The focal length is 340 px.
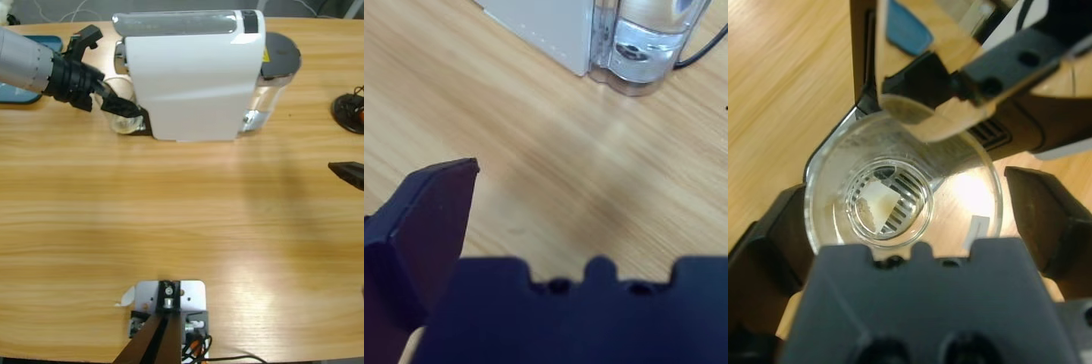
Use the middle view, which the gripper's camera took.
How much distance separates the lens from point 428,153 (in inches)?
12.57

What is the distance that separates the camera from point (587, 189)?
301mm

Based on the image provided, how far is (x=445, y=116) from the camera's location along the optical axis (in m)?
0.328

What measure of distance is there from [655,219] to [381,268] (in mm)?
248

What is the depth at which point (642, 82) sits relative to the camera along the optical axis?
0.301 meters

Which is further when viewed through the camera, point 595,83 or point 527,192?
point 595,83

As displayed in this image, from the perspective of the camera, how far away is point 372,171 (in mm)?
317

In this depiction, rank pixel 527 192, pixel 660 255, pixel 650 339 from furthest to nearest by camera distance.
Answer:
pixel 527 192, pixel 660 255, pixel 650 339

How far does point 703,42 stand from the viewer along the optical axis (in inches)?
13.20

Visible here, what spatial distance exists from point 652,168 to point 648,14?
13.1cm

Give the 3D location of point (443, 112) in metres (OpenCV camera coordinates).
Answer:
(-0.093, -0.064, 0.330)

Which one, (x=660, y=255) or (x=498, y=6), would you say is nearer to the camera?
(x=660, y=255)

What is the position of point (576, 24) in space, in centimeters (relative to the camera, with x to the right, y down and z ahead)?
(2.4, -12.3, 26.5)

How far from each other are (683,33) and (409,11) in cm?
27.3

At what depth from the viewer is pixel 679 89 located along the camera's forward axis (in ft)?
1.059

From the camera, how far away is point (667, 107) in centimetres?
31.8

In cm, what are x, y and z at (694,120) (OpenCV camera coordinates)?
(14.2, -6.0, 31.2)

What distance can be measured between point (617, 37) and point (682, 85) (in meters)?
0.101

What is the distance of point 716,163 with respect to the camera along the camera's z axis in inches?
11.78

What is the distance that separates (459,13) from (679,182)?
0.275 meters

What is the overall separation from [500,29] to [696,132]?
220 mm

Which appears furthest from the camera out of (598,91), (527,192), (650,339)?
(598,91)

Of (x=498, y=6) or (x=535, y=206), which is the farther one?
(x=498, y=6)
